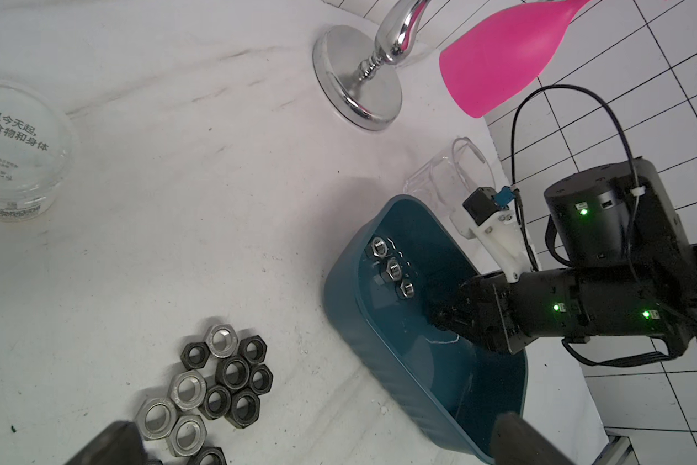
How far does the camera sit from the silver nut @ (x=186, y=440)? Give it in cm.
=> 26.1 cm
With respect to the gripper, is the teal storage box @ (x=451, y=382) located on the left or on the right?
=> right
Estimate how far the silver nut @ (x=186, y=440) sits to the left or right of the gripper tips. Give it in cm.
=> 8.4 cm left
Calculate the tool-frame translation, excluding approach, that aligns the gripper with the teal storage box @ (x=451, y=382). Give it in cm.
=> 16.5 cm right / 25.5 cm down
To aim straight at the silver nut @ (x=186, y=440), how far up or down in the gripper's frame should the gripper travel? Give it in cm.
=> 15.8 cm down
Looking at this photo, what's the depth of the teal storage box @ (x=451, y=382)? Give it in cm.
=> 42.3 cm
